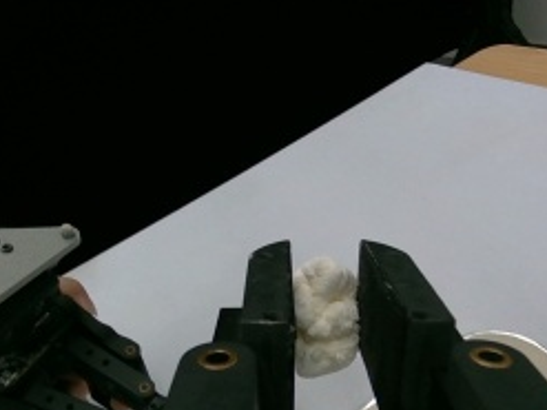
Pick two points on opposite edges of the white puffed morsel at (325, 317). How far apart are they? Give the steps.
Actual size ≈ 2.5 cm
Edge pixels: (324, 257), (327, 373)
Apparent size = √((327 - 324)² + (373 - 257)²) = 116 px
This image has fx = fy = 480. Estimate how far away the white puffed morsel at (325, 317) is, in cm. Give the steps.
Depth = focal length × actual size / apparent size = 480 × 2.5 / 116 = 10.3 cm
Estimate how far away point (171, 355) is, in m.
0.35
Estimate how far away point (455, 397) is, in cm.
6.7
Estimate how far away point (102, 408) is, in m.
0.20
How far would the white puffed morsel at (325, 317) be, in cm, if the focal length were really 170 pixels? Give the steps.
Depth = focal length × actual size / apparent size = 170 × 2.5 / 116 = 3.7 cm
